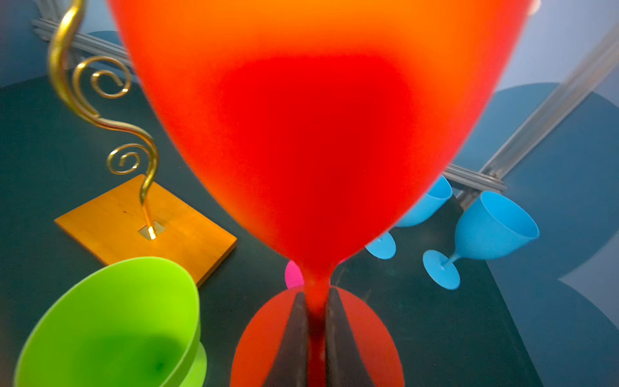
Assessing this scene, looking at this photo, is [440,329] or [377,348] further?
[440,329]

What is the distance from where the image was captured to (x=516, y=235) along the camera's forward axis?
0.299 m

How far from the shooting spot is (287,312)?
102 millimetres

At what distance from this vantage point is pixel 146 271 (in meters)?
0.166

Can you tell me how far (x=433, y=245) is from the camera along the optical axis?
0.475 m

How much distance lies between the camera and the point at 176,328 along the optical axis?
0.644ft

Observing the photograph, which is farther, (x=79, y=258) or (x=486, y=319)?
(x=486, y=319)

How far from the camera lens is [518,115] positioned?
51.2 cm

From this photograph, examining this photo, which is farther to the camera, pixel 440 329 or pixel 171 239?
pixel 440 329

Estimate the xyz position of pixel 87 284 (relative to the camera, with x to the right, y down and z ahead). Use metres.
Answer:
(-0.147, 0.066, 0.143)

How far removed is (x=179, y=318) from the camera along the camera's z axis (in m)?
0.190

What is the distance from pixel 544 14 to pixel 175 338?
0.735 metres

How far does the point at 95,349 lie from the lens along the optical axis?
15.5 cm

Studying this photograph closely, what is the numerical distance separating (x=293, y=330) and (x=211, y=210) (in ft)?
1.220

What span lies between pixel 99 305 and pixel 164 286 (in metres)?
0.038

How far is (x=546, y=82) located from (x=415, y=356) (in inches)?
22.80

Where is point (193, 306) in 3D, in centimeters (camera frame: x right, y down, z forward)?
(-8.5, 8.7, 15.6)
